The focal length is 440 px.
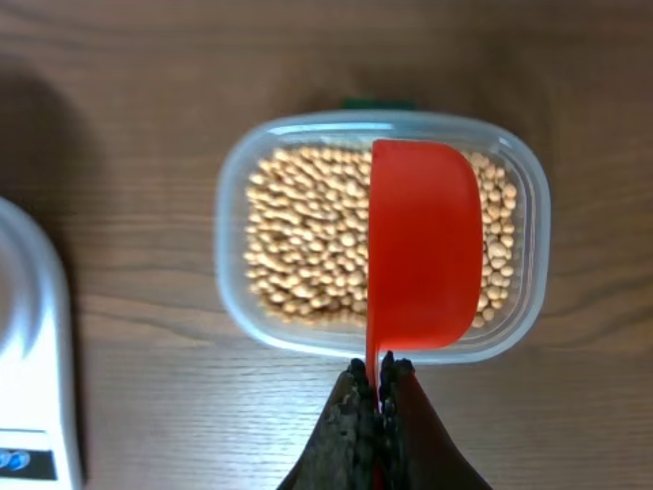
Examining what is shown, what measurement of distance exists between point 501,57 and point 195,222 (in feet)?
0.729

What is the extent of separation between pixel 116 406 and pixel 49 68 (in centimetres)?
23.6

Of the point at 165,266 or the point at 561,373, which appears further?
the point at 165,266

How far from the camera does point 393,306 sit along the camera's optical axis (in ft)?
0.312

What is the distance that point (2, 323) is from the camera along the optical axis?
280 millimetres

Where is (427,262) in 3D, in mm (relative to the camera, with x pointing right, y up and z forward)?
(23, -4, 96)

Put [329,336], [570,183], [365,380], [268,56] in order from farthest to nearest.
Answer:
[268,56] → [570,183] → [329,336] → [365,380]

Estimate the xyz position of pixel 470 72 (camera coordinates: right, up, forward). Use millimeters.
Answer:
(89, 106, 265)

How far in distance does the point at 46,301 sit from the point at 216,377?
120 millimetres

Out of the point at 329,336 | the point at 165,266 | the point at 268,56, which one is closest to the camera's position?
the point at 329,336

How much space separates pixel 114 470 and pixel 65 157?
0.223m

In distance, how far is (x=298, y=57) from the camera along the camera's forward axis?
282 mm

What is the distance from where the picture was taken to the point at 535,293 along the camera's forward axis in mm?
205

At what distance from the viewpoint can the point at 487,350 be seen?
0.211 m

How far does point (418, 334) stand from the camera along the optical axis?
0.314ft

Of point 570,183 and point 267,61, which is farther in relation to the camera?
point 267,61

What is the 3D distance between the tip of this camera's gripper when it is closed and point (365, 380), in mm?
7

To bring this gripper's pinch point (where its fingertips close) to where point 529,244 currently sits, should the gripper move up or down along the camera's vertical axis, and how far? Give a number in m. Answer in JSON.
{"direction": "up", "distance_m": 0.035}

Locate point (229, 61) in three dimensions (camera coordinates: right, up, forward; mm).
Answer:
(-62, 118, 290)

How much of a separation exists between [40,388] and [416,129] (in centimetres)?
29.3

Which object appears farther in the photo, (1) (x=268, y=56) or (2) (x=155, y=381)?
(2) (x=155, y=381)

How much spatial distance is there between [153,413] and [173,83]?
22.6 cm

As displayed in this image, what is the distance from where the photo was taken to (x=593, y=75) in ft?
0.829

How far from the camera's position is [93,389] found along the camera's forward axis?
32.6cm

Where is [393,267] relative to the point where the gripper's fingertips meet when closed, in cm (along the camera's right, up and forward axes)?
(0.7, 2.9, 0.1)

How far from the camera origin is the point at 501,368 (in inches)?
10.85

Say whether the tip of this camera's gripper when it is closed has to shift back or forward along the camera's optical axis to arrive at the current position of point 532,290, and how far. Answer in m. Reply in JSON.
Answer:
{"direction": "forward", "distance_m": 0.111}
